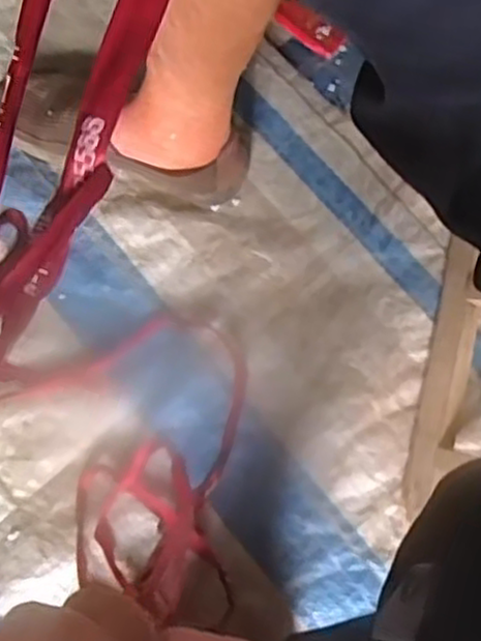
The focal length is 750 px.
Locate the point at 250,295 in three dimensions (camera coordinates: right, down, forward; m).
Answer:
(0.010, -0.026, 0.741)

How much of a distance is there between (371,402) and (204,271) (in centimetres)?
20.6

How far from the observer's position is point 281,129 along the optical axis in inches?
30.29

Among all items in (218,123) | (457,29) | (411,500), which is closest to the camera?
(457,29)

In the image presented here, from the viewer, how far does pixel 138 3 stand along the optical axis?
0.836 feet

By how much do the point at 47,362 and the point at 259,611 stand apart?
0.301m

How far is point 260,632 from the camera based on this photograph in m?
0.694

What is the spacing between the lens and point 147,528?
2.368 feet

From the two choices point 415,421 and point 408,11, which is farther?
point 415,421

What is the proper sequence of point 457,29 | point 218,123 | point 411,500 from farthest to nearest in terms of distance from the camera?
point 411,500, point 218,123, point 457,29

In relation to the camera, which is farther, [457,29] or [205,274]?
[205,274]

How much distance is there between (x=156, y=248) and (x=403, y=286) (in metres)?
0.251

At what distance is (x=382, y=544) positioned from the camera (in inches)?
28.33

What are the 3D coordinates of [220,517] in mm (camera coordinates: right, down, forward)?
(-19, 181, 722)

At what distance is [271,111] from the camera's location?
2.527 ft

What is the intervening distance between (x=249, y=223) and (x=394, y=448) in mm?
260

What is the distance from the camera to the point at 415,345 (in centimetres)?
74.3

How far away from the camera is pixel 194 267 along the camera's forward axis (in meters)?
0.752

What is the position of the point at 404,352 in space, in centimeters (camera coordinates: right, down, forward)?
(15.9, 2.9, 74.2)

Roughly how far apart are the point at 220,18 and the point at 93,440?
42.7cm

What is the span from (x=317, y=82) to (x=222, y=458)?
399 mm

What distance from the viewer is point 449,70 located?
1.234 feet

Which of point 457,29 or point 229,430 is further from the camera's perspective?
point 229,430
